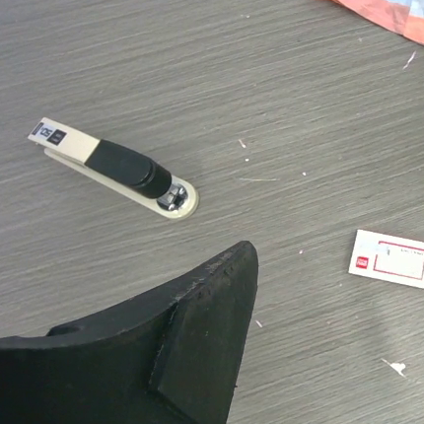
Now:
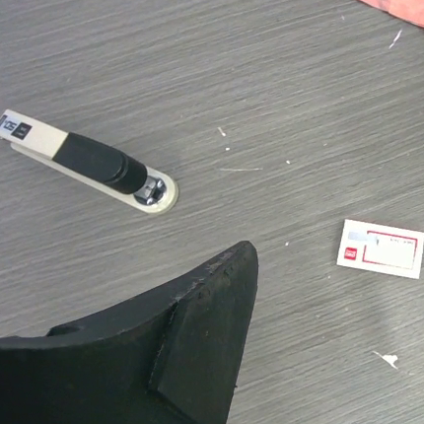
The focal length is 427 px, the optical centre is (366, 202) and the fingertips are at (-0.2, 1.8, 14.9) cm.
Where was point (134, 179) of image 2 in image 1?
[159, 185]
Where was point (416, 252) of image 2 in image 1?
out of view
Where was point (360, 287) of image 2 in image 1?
[370, 295]
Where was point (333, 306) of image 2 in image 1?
[344, 313]
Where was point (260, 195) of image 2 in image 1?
[277, 205]
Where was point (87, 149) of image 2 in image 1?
[117, 155]
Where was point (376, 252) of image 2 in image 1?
[386, 262]
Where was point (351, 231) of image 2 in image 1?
[363, 241]
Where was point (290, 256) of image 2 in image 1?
[303, 264]
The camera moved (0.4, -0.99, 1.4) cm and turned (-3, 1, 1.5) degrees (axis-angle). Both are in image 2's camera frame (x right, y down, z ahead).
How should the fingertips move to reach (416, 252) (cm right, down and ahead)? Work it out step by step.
Same point in image 1: out of view, so can't triangulate
Estimated depth: about 35.1 cm
Right of the camera = (x - centre x) * depth / focal length = (416 - 366) * 35.1 / 427 = 4.1 cm
Down from the camera = (y - centre y) * depth / focal length = (252 - 202) * 35.1 / 427 = 4.1 cm
From the fingertips = (right, down, depth) - fingertips = (4.1, 4.1, 35.1) - (-0.2, 1.8, 14.9) = (4.3, 2.3, 20.2) cm
Between the fingers? no
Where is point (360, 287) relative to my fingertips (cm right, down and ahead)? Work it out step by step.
Same point in image 1: (370, 295)
Lens distortion: small
Without the rotation = (370, 295) rotated by (3, -1, -1.5) degrees = (365, 272)
Disparity in y = 272 - 287 = -15 px
Pixels from centre = 272 - 202 = 70 px
Depth = (focal length * move down - pixels from centre * move ahead) / disparity = (427 * (-0.99) - 70 * 1.4) / (-15) = (-422.73 - 98) / (-15) = -520.73 / (-15) = 34.7 cm
Right of the camera = (x - centre x) * depth / focal length = (360 - 366) * 34.7 / 427 = -0.5 cm
Down from the camera = (y - centre y) * depth / focal length = (287 - 202) * 34.7 / 427 = 6.9 cm
From the fingertips = (right, down, depth) - fingertips = (-0.5, 6.9, 34.7) - (-0.2, 1.8, 14.9) = (-0.3, 5.1, 19.8) cm
Between the fingers? no
